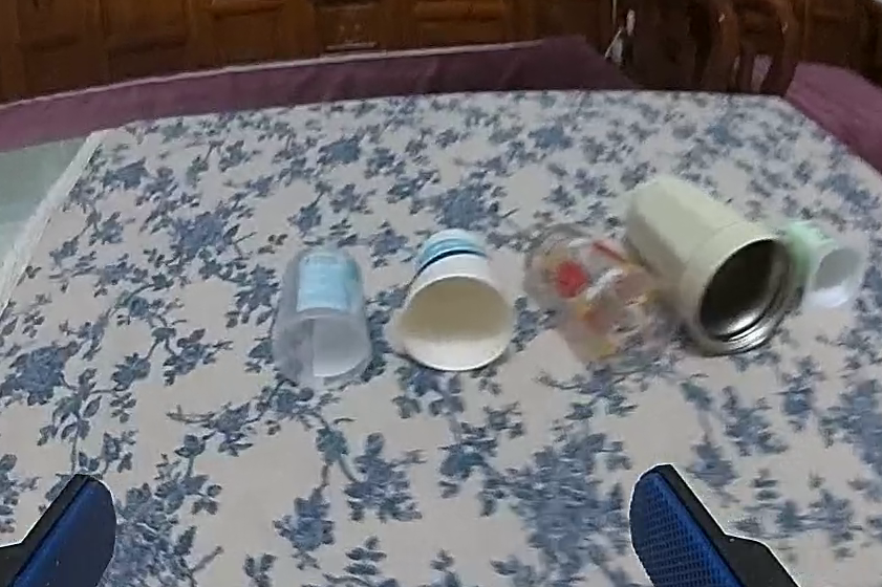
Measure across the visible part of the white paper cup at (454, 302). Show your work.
Real size ≈ 6.9 cm
Edge pixels: (407, 285), (513, 324)
Apparent size = √((513 − 407)² + (324 − 285)²) = 113 px
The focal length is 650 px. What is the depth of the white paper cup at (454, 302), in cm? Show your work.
Depth = focal length × real size / apparent size = 650 × 6.9 / 113 = 39.7 cm
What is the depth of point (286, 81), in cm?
120.9
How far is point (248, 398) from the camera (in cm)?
39.9
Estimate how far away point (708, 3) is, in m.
0.840
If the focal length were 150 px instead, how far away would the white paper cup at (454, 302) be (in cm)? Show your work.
Depth = focal length × real size / apparent size = 150 × 6.9 / 113 = 9.2 cm
